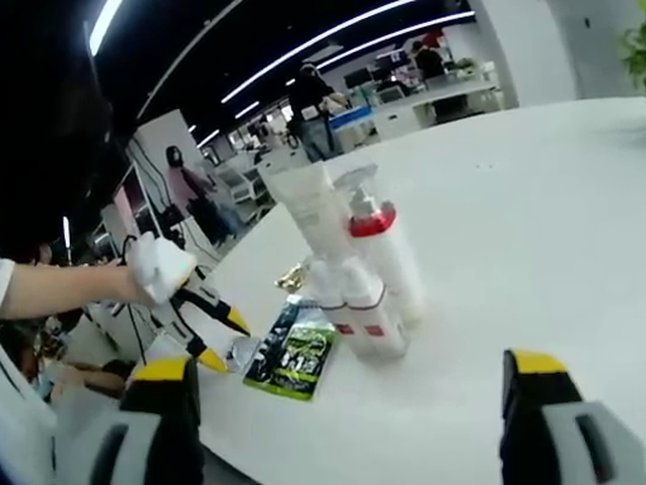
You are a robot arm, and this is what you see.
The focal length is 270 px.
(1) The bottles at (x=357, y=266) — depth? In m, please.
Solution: I'd estimate 0.200 metres.
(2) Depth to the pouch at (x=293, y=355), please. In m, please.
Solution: The pouch at (x=293, y=355) sits about 0.300 metres away.
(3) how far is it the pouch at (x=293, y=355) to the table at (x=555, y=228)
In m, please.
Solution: Close to 0.372 metres.
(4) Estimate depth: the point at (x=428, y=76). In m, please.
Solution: Estimated at 3.186 metres.
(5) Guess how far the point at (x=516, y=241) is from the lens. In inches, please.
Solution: Somewhere near 10.7 inches.
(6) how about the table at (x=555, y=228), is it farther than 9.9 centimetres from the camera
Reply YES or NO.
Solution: YES
